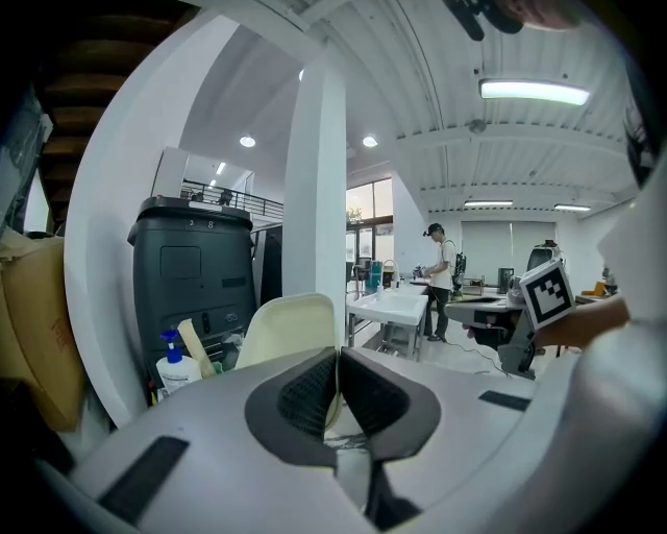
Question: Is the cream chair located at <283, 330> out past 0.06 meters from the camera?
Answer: yep

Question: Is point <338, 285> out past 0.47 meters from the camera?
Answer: yep

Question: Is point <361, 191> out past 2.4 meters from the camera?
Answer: yep

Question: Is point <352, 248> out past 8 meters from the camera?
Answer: nope

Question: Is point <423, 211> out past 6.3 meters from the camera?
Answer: nope

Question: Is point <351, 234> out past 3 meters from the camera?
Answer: yep

